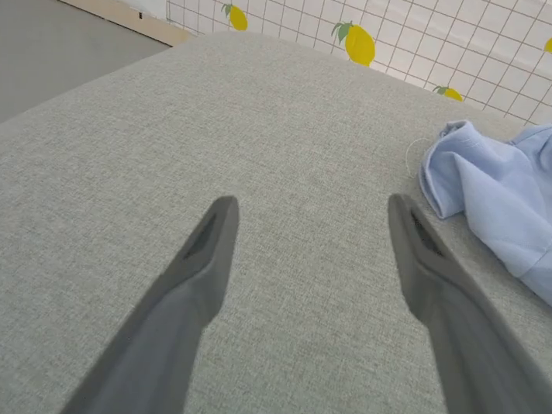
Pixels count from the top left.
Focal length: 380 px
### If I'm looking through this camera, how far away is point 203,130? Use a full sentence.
The camera sees point 203,130 at a depth of 11 inches.

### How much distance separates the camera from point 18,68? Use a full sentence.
By my estimate, point 18,68 is 37 inches from the camera.

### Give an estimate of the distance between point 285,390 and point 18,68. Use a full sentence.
The distance separating point 285,390 and point 18,68 is roughly 43 inches.

